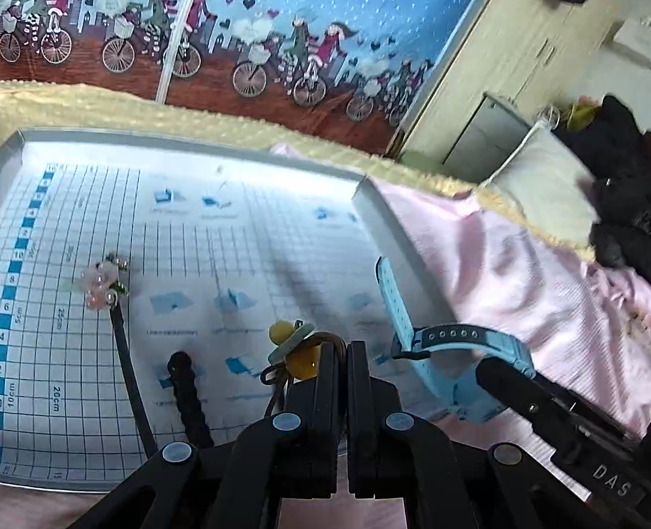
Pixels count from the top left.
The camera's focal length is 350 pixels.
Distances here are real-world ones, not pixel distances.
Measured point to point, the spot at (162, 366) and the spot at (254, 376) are 5.5 cm apart.
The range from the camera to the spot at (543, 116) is 119.1 cm.
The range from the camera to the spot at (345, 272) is 29.2 cm.
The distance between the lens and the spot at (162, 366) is 17.4 cm.
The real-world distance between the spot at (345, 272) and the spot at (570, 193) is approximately 78.8 cm.
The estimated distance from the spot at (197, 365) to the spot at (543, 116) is 157.4 cm.
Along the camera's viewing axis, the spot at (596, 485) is 8.7 cm out.
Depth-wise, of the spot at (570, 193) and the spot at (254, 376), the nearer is the spot at (254, 376).
